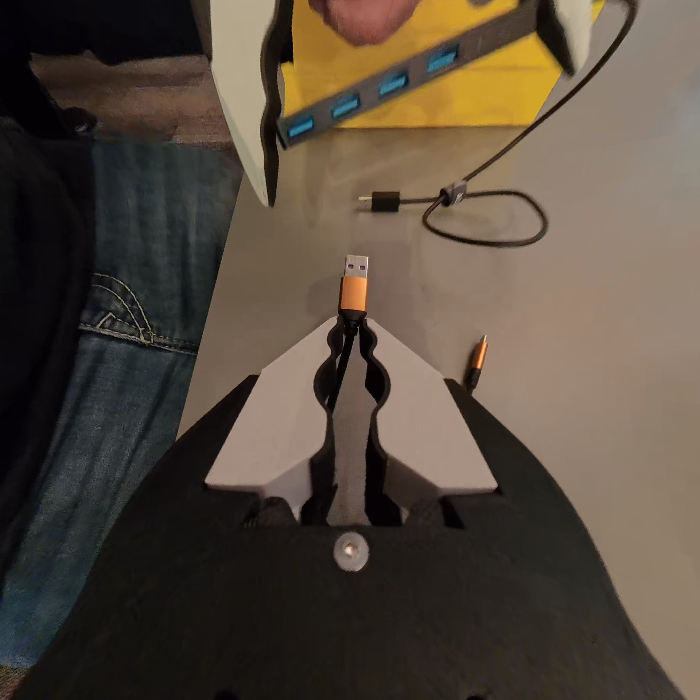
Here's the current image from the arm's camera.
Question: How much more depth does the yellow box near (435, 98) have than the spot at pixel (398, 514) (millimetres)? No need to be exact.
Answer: 117 millimetres.

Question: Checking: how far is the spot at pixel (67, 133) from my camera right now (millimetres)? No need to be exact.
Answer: 375 millimetres.

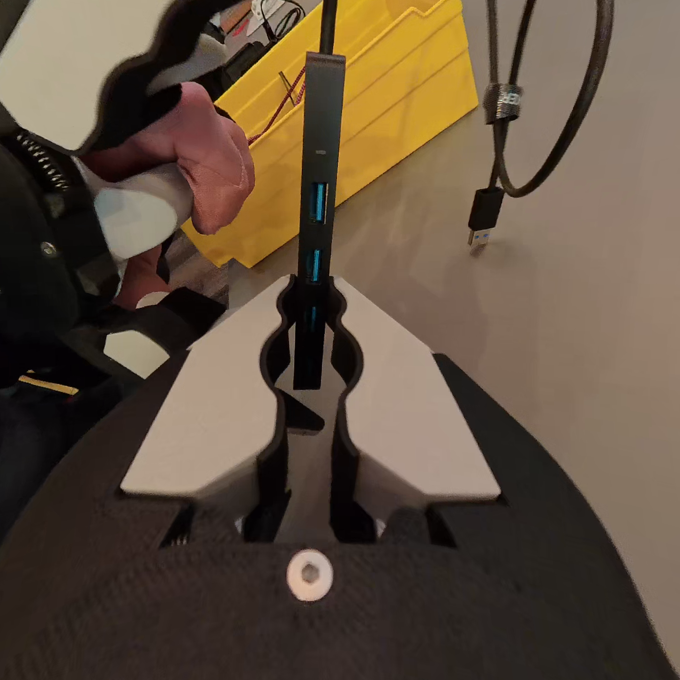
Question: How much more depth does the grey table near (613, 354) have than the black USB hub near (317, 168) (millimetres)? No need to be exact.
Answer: 85 millimetres.

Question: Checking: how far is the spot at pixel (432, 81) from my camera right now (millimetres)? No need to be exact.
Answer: 297 millimetres.

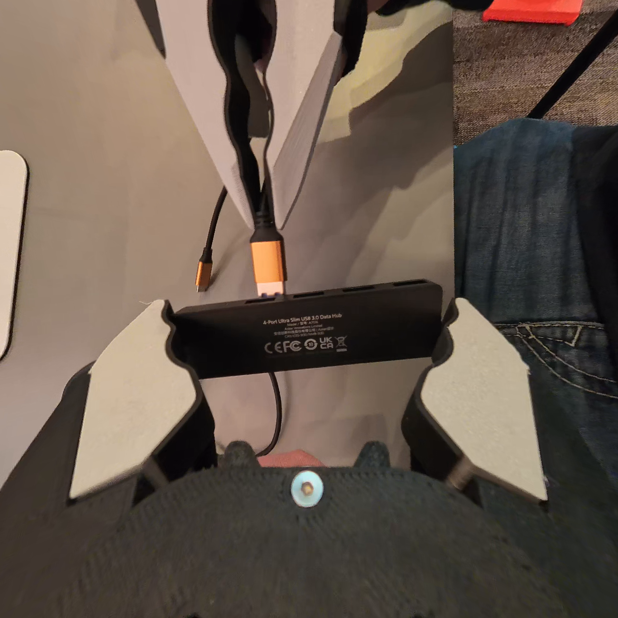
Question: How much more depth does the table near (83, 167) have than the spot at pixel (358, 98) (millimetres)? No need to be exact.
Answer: 36 millimetres.

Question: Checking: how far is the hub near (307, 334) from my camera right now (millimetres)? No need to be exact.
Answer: 105 millimetres.

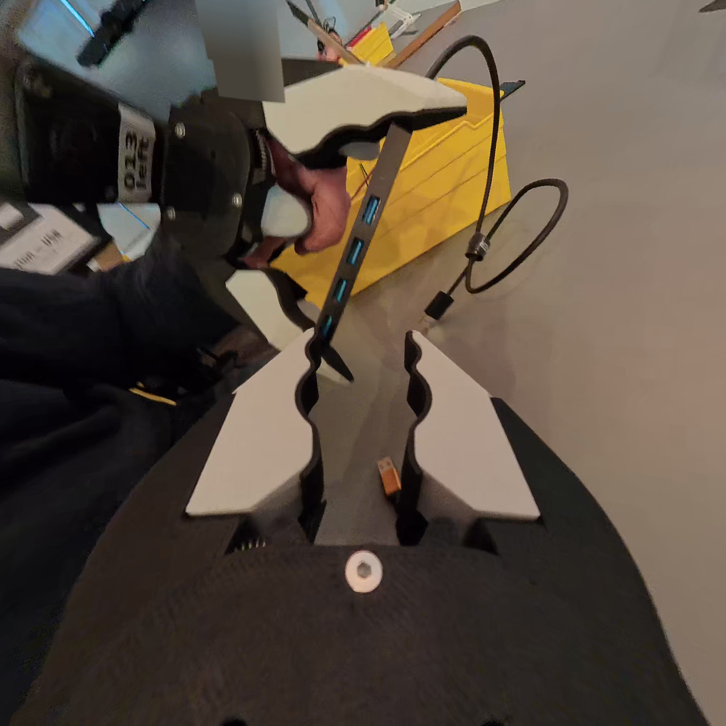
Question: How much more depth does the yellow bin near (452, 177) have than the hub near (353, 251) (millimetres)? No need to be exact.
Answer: 163 millimetres.

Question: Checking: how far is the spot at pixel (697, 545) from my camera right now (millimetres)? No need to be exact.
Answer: 133 millimetres.

